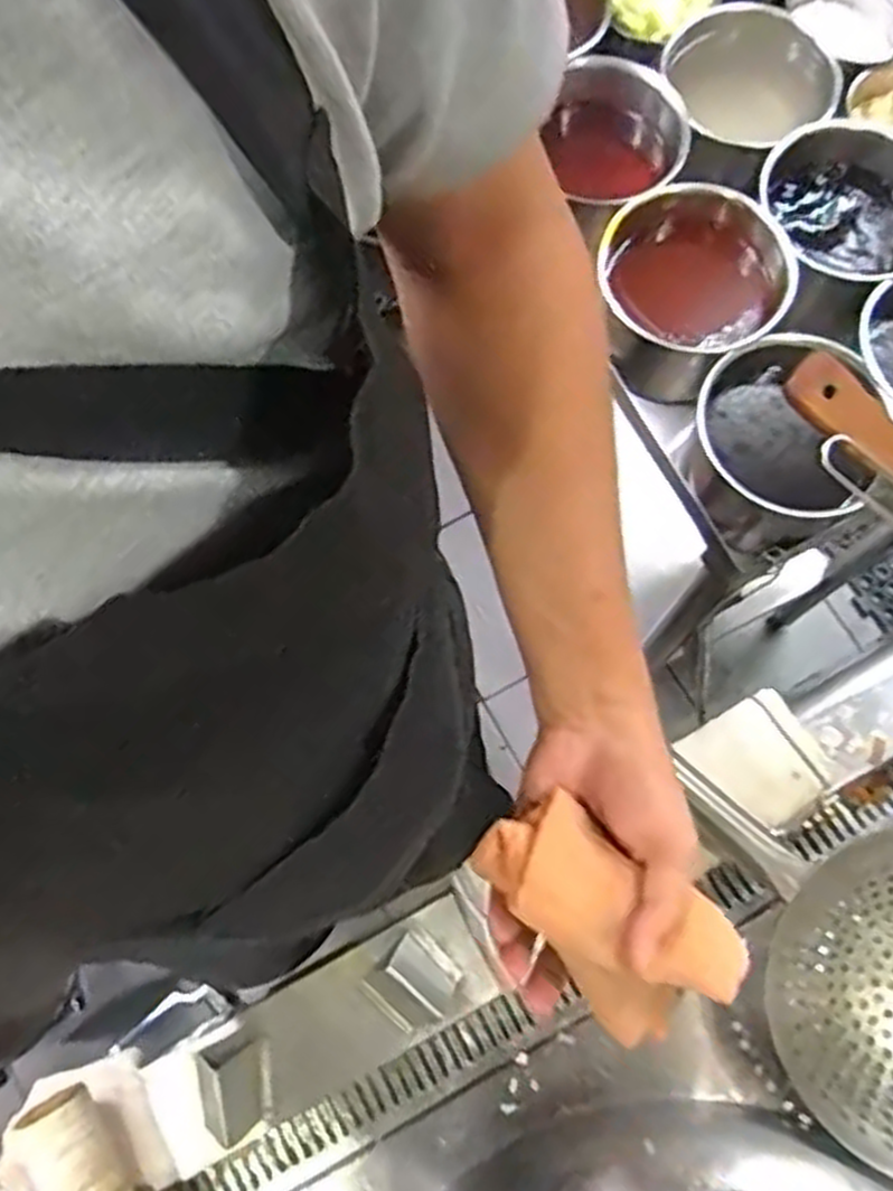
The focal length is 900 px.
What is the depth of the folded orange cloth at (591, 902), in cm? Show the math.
Endpoints: (551, 792), (725, 1004)
Actual size ≈ 13.6 cm
Size in the image = sqrt((725 - 551)^2 + (1004 - 792)^2) = 274 px
Distance from the camera = focal length * actual size / size in the image = 900 * 13.6 / 274 = 44.7 cm
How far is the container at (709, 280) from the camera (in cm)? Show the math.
Endpoints: (691, 182), (691, 403)
Actual size ≈ 18.9 cm
Size in the image = 403 - 182 = 221 px
Distance from the camera = focal length * actual size / size in the image = 900 * 18.9 / 221 = 77.0 cm
